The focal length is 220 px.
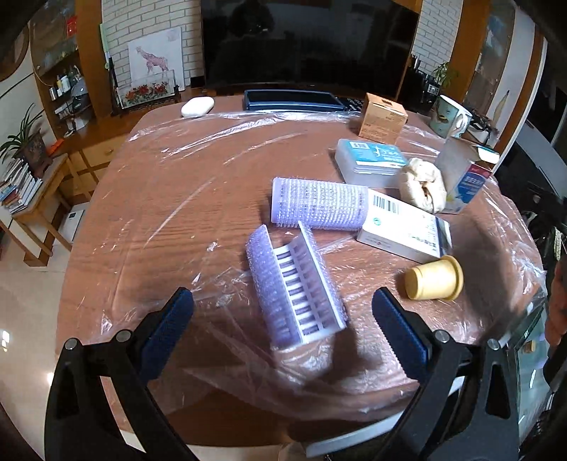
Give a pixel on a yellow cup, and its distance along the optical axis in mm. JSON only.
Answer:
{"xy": [434, 277], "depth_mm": 125}

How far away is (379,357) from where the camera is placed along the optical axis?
117 millimetres

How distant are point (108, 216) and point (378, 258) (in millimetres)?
251

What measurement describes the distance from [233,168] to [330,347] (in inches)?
7.09

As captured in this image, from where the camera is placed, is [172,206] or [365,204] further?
[172,206]

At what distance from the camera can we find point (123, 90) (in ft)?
2.796

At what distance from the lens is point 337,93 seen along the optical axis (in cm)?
112.5

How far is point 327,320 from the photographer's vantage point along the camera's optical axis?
10.4 centimetres

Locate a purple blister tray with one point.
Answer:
(298, 290)

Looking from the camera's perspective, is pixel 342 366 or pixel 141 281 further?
pixel 141 281

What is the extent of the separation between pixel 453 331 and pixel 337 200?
14.8 cm

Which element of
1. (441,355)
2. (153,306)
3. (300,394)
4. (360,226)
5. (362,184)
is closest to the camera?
(441,355)

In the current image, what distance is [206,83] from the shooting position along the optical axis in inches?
36.89

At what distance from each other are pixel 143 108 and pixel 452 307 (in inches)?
61.16

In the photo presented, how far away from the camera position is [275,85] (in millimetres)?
1078

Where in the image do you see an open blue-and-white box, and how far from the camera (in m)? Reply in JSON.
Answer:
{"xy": [464, 177], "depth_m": 0.152}

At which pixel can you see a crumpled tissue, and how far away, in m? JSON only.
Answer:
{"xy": [422, 184], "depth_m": 0.173}

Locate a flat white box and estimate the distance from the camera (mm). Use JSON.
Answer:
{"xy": [403, 227], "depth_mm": 159}

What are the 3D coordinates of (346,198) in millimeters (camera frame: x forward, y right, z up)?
(146, 45, 24)

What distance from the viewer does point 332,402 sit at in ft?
0.326

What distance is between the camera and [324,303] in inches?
4.24

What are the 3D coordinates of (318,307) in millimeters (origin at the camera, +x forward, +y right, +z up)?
(109, 19, -39)
